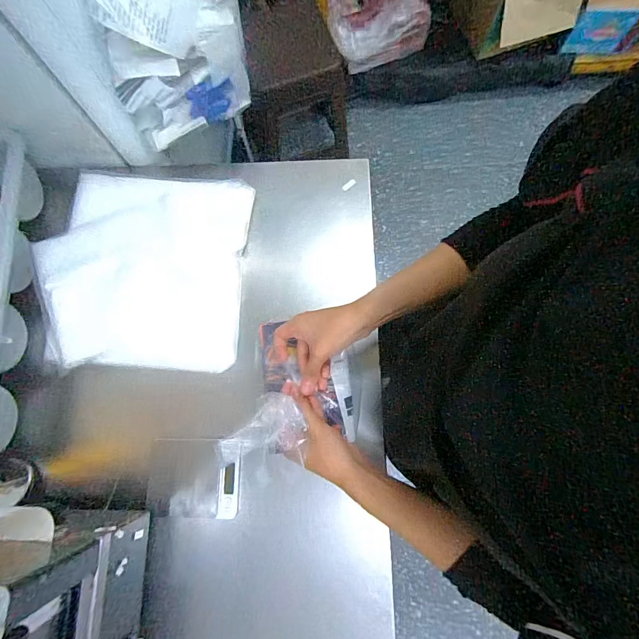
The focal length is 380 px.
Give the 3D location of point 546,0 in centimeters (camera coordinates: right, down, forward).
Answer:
(76.2, -106.9, 126.3)

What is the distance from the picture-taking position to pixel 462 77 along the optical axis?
153.5cm

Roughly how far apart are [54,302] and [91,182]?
200mm

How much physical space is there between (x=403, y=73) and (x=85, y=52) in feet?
4.501

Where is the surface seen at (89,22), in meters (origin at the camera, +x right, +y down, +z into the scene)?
(-0.258, -0.333, 0.423)

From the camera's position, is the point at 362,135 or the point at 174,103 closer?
the point at 174,103

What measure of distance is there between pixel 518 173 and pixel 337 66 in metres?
0.819

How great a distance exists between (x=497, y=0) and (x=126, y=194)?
1.568 metres

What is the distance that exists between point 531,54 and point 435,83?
37.5cm

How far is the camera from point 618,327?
1.226ft

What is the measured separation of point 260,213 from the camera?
0.617 m

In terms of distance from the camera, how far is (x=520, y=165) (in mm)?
1502

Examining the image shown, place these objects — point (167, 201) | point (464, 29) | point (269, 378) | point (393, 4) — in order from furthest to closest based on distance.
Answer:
1. point (464, 29)
2. point (393, 4)
3. point (167, 201)
4. point (269, 378)

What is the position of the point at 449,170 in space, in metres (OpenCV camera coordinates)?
(0.526, -0.605, 1.527)

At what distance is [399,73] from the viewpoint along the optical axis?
1.487 metres

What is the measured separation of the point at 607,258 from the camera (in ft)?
1.235

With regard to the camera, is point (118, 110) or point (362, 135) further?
point (362, 135)

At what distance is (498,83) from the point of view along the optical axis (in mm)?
1576

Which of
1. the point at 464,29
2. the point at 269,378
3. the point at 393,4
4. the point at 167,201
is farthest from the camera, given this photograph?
the point at 464,29

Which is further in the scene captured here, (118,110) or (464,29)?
(464,29)

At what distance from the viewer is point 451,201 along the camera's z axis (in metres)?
1.494

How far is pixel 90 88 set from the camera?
19.58 inches

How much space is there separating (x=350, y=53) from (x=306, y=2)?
23.6 cm
